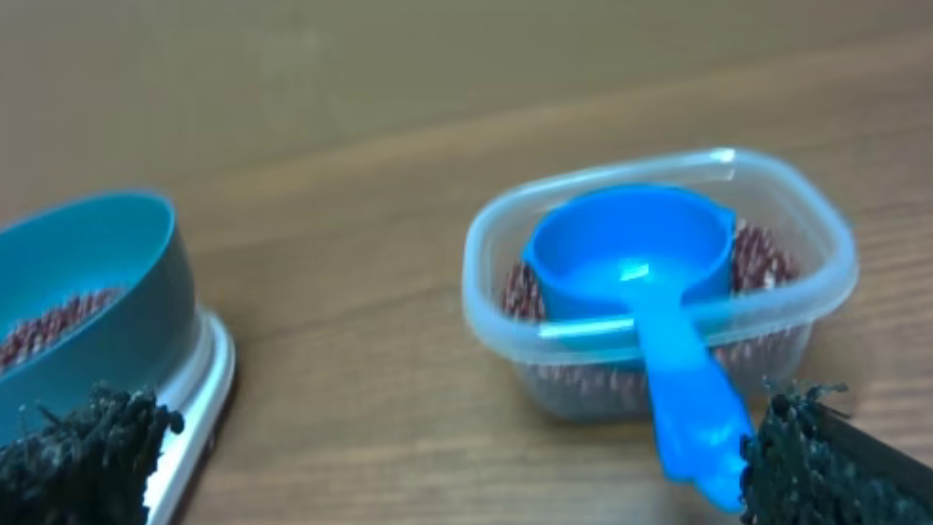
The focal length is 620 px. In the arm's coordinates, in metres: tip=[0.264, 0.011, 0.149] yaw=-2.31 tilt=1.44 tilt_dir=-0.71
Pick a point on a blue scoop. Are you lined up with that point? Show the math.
Blue scoop: pixel (628, 251)
Going straight down, the gripper lands: below the picture
Gap right in the picture ≈ 0.058 m
Gap up in the picture ≈ 0.189 m
Picture right, in the arm's axes = (cos(yaw), sin(yaw)) = (cos(-2.31), sin(-2.31)) = (-0.674, -0.739)
Picture up, in the arm's axes = (-sin(yaw), cos(yaw)) = (0.739, -0.674)
Move = gap right · picture right + gap up · picture up = 0.058 · (-0.674, -0.739) + 0.189 · (0.739, -0.674) = (0.101, -0.170) m
New position = tip + move = (0.264, 0.011) + (0.101, -0.170) = (0.365, -0.159) m
Length of the move = √(0.101² + (-0.170)²) = 0.198 m
Lined up (within 0.02 m)? 0.198 ≥ 0.02, so no
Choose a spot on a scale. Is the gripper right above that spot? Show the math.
Scale: pixel (194, 393)
Going straight down, the gripper lands: below the picture
Gap right in the picture ≈ -0.177 m
Gap up in the picture ≈ 0.155 m
Picture right, in the arm's axes = (cos(yaw), sin(yaw)) = (cos(-2.31), sin(-2.31)) = (-0.674, -0.739)
Picture up, in the arm's axes = (-sin(yaw), cos(yaw)) = (0.739, -0.674)
Move = gap right · picture right + gap up · picture up = -0.177 · (-0.674, -0.739) + 0.155 · (0.739, -0.674) = (0.234, 0.026) m
New position = tip + move = (0.264, 0.011) + (0.234, 0.026) = (0.498, 0.037) m
Length of the move = √(0.234² + 0.026²) = 0.235 m
Lined up (within 0.02 m)? 0.235 ≥ 0.02, so no
